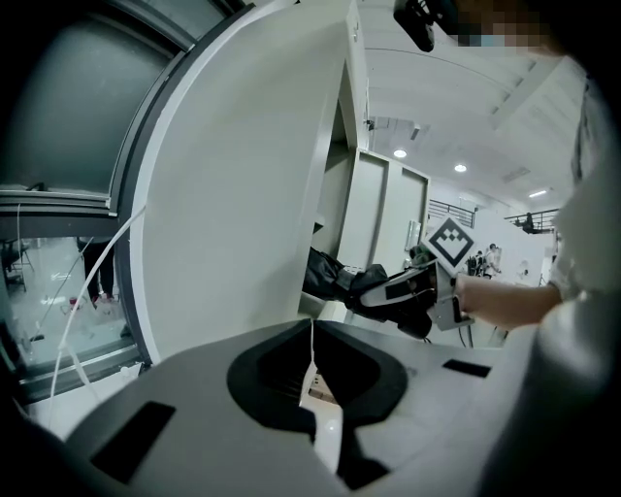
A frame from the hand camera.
The distance from the camera to the umbrella seen at (334, 276) is 0.239 metres.
From the lens, the surface at (278, 258) is about 0.105 metres away.
Of the surface at (325, 132) and the surface at (363, 165), nearest the camera position is the surface at (325, 132).
The 3D distance between the umbrella seen at (334, 276) and the surface at (325, 132) comes to 0.200 metres.
The z-distance from the camera to the surface at (335, 297) is 0.243 metres.
